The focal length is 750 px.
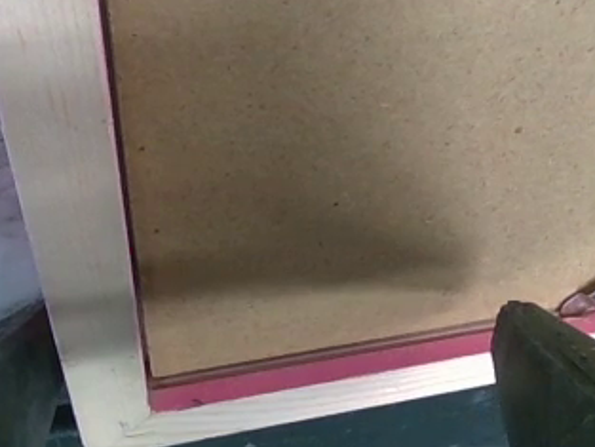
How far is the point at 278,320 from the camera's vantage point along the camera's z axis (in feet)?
0.524

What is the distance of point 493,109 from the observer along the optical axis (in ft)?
0.457

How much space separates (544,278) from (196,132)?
0.308 ft

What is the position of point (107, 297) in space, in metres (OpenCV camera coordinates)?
(-0.034, 0.013, 0.135)

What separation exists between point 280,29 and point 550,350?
0.215 feet

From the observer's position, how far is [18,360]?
12.2 cm

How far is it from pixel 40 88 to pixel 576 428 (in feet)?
0.294

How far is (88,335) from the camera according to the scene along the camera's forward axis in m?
0.140

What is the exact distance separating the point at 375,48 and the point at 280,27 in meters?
0.017

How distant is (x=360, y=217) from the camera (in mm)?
147

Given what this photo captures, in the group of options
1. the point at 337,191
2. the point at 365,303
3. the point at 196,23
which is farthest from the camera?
the point at 365,303

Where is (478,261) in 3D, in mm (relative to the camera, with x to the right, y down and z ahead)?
(40, 8, 165)

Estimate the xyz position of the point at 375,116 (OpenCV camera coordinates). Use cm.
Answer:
(1.4, -1.9, 13.3)

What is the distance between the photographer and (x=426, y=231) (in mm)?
155

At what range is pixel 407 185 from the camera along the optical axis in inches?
5.72

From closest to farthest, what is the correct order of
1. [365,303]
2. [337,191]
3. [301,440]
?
[337,191] → [365,303] → [301,440]

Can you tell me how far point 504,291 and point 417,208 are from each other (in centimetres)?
3.9

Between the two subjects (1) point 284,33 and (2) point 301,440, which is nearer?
(1) point 284,33

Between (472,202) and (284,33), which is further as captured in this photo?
(472,202)

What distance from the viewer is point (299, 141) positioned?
13.3cm

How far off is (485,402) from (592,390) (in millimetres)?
132

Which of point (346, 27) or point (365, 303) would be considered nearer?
point (346, 27)

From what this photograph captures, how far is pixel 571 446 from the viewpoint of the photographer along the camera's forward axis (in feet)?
0.342
